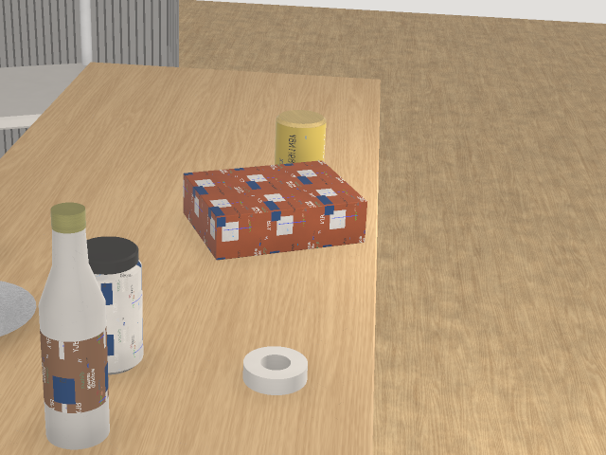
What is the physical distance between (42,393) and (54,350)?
143mm

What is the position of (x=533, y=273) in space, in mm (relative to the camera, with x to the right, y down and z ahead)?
(612, 122, 2965)

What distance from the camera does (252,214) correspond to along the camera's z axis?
142.6cm

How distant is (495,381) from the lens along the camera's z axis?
245.0 cm

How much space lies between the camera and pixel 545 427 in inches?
90.18

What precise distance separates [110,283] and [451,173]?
260.8 centimetres

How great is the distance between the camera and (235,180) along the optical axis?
5.012ft

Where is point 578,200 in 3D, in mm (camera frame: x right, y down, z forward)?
(852, -84, 3461)

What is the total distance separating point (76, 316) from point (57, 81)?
1914mm

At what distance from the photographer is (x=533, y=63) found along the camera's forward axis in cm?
494.6

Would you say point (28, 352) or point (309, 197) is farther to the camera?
point (309, 197)

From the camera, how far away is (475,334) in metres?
2.645

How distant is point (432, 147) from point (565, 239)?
0.806m

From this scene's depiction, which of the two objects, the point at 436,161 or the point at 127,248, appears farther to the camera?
the point at 436,161

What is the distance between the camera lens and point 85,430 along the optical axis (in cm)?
103.9

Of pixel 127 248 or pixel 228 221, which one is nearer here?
pixel 127 248

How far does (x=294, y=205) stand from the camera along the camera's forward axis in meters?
1.456
